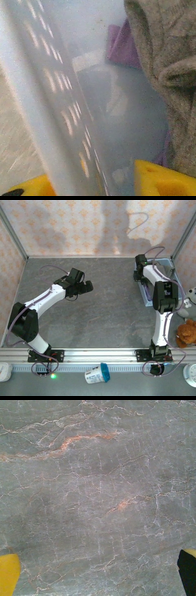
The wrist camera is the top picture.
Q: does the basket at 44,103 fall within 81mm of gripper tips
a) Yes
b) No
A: a
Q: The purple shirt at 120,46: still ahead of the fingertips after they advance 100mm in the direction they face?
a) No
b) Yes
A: a
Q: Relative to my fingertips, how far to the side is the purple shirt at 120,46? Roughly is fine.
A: Right: 3mm
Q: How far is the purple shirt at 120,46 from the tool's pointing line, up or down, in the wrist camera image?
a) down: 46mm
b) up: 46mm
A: b
